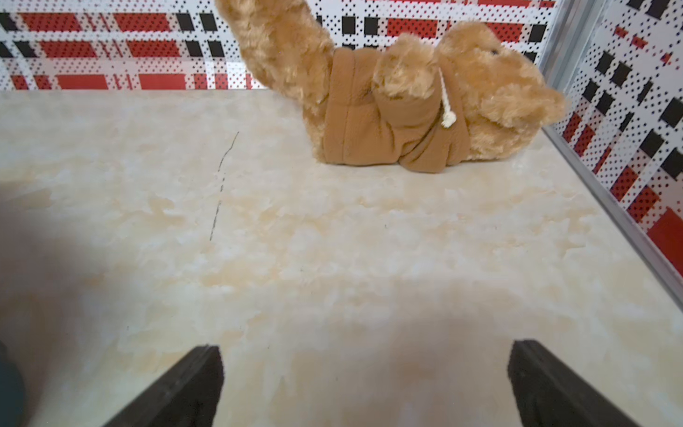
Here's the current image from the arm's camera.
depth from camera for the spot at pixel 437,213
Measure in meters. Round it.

Somewhere near 0.29 meters.

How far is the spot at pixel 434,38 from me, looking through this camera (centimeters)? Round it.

Roughly 42 centimeters.

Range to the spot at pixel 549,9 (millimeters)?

It's 386 millimeters away.

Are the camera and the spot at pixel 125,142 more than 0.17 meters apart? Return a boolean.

True

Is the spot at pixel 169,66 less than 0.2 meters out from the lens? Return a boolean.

False

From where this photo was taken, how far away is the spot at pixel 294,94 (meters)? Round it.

Estimated at 0.26 meters.

